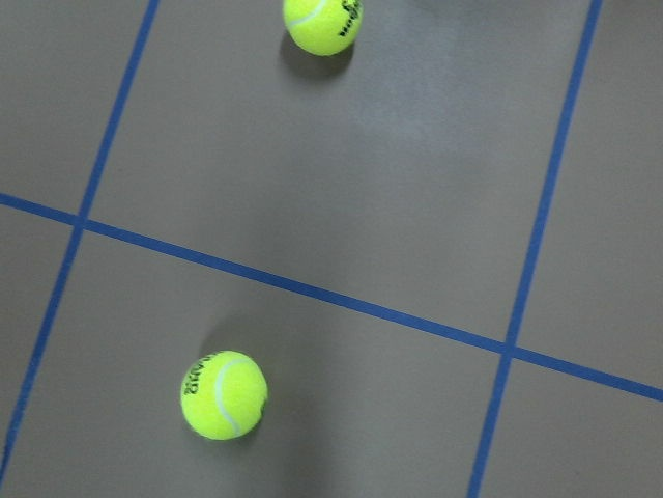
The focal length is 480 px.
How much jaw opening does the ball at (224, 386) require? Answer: approx. 6.7 cm
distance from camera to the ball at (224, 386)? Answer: approx. 36.2 cm
